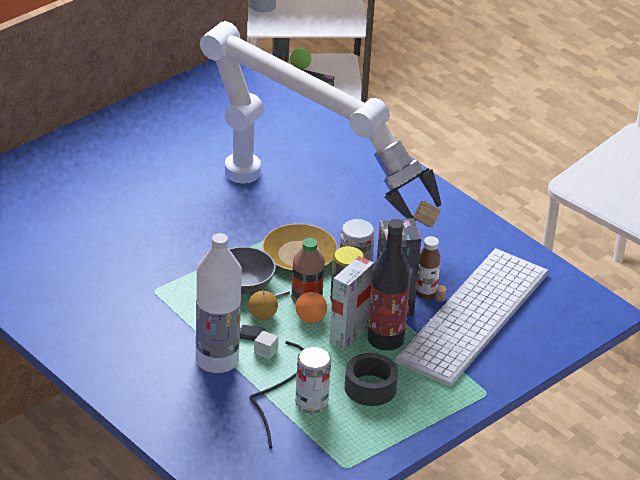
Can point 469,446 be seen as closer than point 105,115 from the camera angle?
No

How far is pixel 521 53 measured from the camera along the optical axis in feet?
22.017

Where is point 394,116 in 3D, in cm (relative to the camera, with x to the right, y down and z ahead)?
(22.4, -37.2, 641.0)

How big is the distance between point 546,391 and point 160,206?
1.310 m

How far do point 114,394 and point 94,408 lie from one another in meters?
0.055

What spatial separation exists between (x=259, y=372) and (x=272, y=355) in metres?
0.055

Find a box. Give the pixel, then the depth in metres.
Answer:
(351, 302), 4.280 metres

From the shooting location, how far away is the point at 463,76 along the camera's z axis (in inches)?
259.64

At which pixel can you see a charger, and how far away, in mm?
(250, 332), 4354 mm

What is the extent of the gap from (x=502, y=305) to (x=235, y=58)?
2.576 ft

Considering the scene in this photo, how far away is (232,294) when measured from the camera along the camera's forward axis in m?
4.158

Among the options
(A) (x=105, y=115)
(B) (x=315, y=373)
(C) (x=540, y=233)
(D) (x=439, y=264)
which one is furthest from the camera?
(C) (x=540, y=233)

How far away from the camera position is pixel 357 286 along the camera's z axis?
4274 mm

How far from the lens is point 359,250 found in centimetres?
440.6

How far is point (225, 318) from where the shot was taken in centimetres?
418.7

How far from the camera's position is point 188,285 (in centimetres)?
448.2

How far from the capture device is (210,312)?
164.45 inches

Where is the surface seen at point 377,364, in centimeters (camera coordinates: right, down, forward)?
(11.5, 24.9, 426.7)

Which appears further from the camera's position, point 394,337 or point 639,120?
point 639,120
